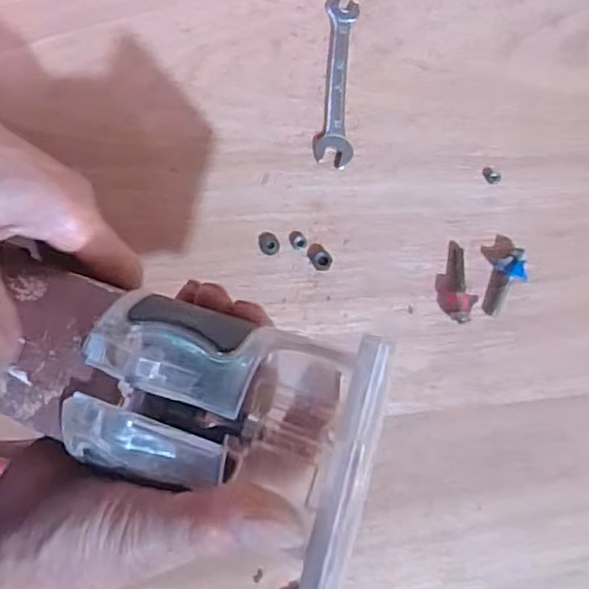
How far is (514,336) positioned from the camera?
0.424 m

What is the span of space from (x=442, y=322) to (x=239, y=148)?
0.597 feet

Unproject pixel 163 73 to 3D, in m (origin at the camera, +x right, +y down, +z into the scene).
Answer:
(-0.097, -0.165, 0.407)

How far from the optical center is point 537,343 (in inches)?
16.77

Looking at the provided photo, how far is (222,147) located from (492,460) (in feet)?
0.888

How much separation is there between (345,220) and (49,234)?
8.88 inches

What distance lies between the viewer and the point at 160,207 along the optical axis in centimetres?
40.5

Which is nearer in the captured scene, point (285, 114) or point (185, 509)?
point (185, 509)

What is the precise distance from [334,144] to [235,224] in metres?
0.092

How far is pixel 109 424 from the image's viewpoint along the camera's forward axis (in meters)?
0.204

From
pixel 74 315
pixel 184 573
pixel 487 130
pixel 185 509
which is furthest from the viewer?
pixel 487 130

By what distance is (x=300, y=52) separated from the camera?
420mm

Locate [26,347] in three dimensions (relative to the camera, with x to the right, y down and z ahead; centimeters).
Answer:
(-10.3, 1.9, 22.3)

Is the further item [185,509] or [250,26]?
[250,26]

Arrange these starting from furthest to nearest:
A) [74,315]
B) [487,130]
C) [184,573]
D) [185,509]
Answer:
[487,130] → [184,573] → [74,315] → [185,509]

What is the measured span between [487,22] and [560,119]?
90 millimetres

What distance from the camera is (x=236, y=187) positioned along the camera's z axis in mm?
407

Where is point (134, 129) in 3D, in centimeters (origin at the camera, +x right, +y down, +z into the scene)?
(-11.8, -12.1, 40.5)

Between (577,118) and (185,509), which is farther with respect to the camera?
(577,118)

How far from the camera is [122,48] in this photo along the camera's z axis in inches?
15.90

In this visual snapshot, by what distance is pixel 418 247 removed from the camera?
1.384ft

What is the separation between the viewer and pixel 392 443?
1.346 feet

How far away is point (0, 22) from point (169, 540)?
0.380 metres
